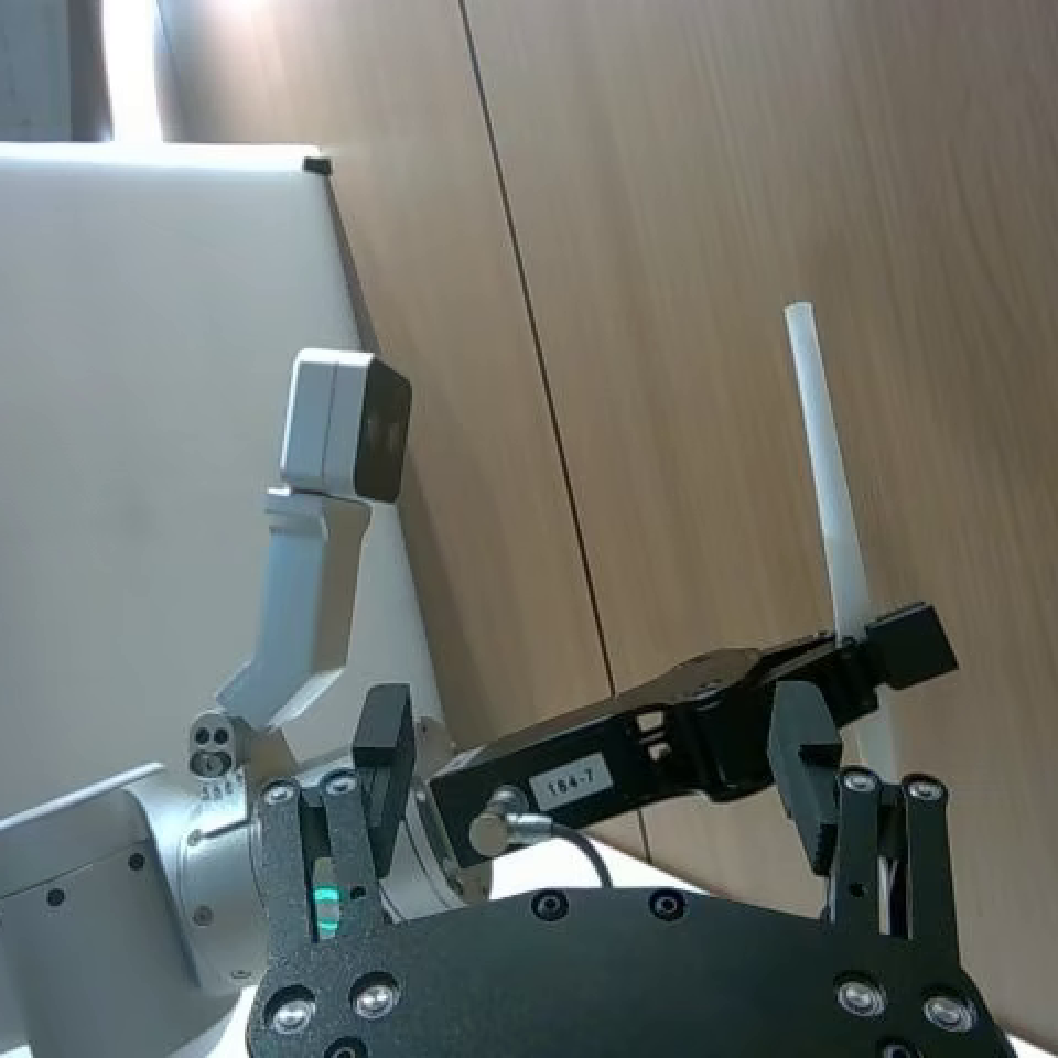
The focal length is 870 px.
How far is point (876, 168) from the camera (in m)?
0.34
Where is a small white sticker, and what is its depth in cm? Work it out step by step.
Position in the image: (585, 776)
Edge pixels: (534, 795), (606, 769)
Span in pixels = √((606 - 534)² + (795 - 769)²) = 77 px
True span ≈ 2.1 cm
Depth = focal length × true span / span in pixels = 870 × 2.1 / 77 = 23.7 cm
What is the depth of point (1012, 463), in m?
0.32
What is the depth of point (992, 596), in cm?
33.5
